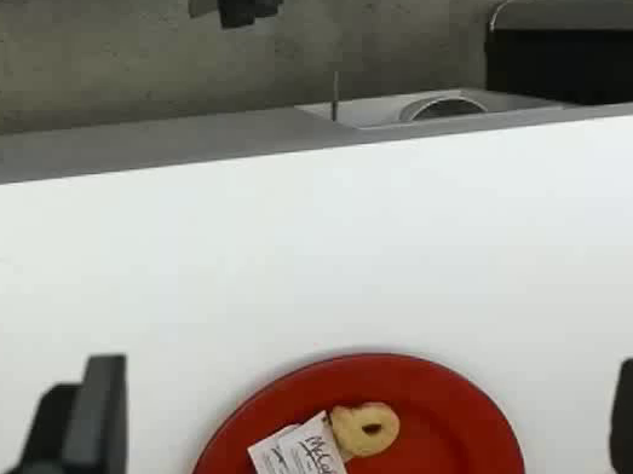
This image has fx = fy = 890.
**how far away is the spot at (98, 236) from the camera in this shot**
57.8 centimetres

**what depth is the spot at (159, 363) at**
60.6 centimetres

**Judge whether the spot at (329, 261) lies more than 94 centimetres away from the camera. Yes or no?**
no

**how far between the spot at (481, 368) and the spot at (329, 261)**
14.6 centimetres

